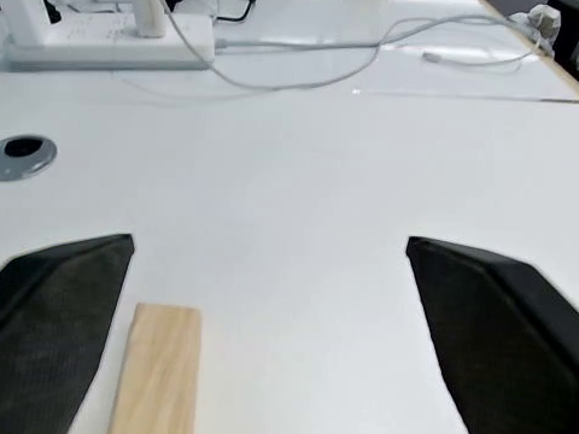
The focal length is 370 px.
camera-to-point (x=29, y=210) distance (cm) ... 26.2
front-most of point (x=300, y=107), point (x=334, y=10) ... point (x=300, y=107)
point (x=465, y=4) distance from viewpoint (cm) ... 67.6
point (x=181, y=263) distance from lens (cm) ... 24.5
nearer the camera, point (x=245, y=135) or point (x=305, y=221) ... point (x=305, y=221)
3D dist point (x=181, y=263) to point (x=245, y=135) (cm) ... 15.8
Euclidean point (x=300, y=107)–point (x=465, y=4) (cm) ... 47.0
